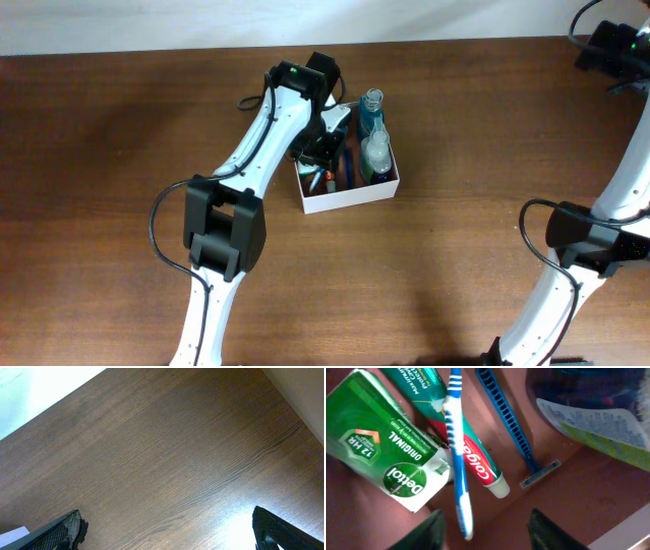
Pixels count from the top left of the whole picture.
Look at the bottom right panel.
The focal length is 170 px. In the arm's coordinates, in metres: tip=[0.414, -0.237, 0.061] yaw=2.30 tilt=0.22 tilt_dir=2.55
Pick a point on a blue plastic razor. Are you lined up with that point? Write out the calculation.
Blue plastic razor: pixel (511, 428)
Where the gripper would land: (475, 477)
Error right in the image ≈ 0.035 m
Error up in the image ≈ 0.037 m
Image right, in the arm's axes = (cos(yaw), sin(yaw)) = (cos(2.30), sin(2.30)) = (-0.666, 0.746)
Image up, in the arm's axes = (-sin(yaw), cos(yaw)) = (-0.746, -0.666)
Move = error right × image right + error up × image up = 0.035 × (-0.666, 0.746) + 0.037 × (-0.746, -0.666) = (-0.051, 0.001) m
Goal = tip + move = (0.414, -0.237) + (-0.051, 0.001) = (0.363, -0.236) m
Distance to move = √((-0.051)² + 0.001²) = 0.051 m
Lined up (within 0.02 m)? 0.051 ≥ 0.02, so no
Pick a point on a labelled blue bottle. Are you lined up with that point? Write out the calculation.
Labelled blue bottle: pixel (589, 418)
Where the gripper would land: (475, 477)
Error right in the image ≈ 0.054 m
Error up in the image ≈ 0.055 m
Image right, in the arm's axes = (cos(yaw), sin(yaw)) = (cos(2.30), sin(2.30)) = (-0.666, 0.746)
Image up, in the arm's axes = (-sin(yaw), cos(yaw)) = (-0.746, -0.666)
Move = error right × image right + error up × image up = 0.054 × (-0.666, 0.746) + 0.055 × (-0.746, -0.666) = (-0.077, 0.004) m
Goal = tip + move = (0.414, -0.237) + (-0.077, 0.004) = (0.337, -0.233) m
Distance to move = √((-0.077)² + 0.004²) = 0.077 m
Lined up (within 0.02 m)? 0.077 ≥ 0.02, so no
